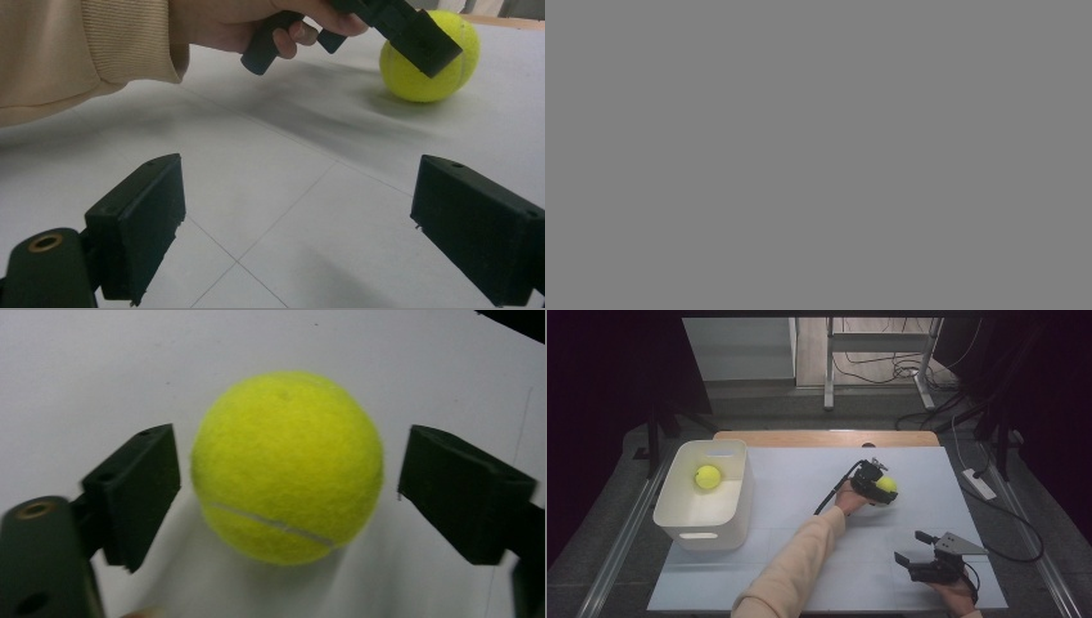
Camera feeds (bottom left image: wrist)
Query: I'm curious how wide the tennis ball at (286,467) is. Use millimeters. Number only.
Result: 58
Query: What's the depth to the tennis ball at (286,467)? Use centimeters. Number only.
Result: 7.1
